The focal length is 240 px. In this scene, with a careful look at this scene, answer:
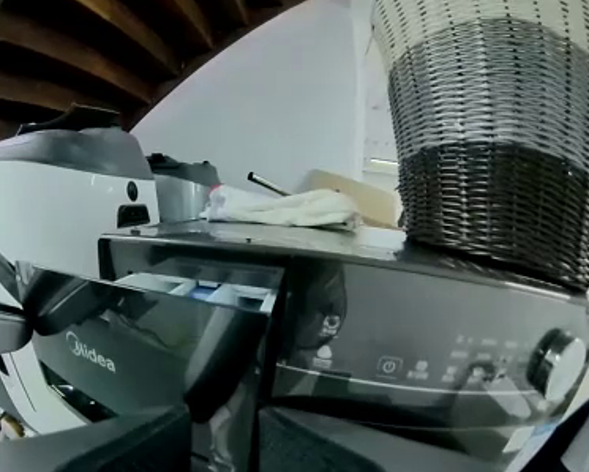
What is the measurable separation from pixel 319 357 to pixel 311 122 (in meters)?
1.69

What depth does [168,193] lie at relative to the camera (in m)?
1.03

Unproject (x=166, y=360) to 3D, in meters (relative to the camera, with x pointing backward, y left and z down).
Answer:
(-0.086, 0.056, 0.056)

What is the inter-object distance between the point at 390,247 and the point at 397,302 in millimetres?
104

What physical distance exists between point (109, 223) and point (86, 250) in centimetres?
9.0

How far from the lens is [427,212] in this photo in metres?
0.34

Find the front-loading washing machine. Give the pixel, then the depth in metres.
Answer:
(435,354), 0.169 metres

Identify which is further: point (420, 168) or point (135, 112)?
point (135, 112)

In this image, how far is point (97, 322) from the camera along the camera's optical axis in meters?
0.09

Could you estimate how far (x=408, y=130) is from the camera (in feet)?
1.23

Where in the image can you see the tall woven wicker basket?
(499, 101)

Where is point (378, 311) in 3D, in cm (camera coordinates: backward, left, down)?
(-17.0, -6.3, 5.2)

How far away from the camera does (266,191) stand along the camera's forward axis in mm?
1676

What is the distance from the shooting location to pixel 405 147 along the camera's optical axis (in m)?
0.40

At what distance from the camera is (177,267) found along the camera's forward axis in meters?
0.19

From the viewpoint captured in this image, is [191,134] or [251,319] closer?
[251,319]

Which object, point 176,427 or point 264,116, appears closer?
point 176,427

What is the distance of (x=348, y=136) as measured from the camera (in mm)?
1664
